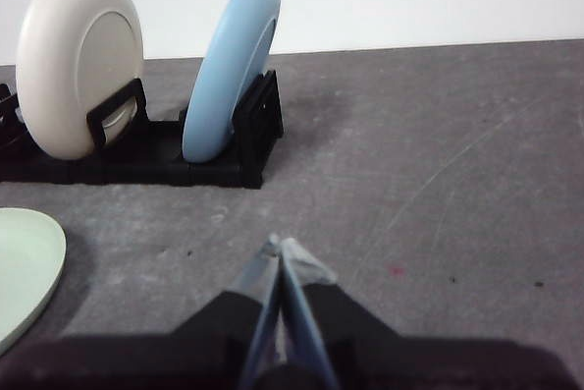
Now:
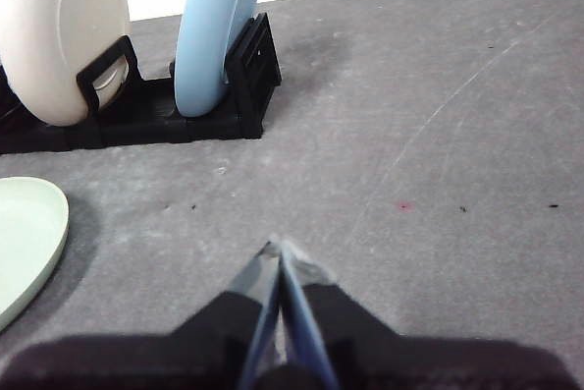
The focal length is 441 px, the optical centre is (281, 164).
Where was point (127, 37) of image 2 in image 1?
[139, 80]
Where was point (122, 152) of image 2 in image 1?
[122, 191]
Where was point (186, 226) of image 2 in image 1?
[181, 272]
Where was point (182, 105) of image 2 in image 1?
[188, 151]
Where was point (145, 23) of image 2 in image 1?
[155, 62]
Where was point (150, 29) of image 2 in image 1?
[159, 70]
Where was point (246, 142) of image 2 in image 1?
[246, 192]
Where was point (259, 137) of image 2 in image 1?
[259, 187]
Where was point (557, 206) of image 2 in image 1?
[543, 285]
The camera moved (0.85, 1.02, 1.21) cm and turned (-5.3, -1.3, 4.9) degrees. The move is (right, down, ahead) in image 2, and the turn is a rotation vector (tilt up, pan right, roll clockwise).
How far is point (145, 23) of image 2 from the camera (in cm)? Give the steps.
Match in image 1: (155, 62)
Lens distortion: small
Without the rotation = (155, 62) rotated by (5.3, 1.3, -4.9) degrees = (153, 30)
Shift in x = 153 − 145 = 8 px, too small to triangulate
Depth by eye ≈ 79.4 cm
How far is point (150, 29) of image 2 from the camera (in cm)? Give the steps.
Match in image 1: (159, 70)
Lens distortion: small
Without the rotation = (159, 70) rotated by (5.3, 1.3, -4.9) degrees = (158, 38)
Shift in y = 38 − 29 = 9 px, too small to triangulate
Depth by eye ≈ 75.4 cm
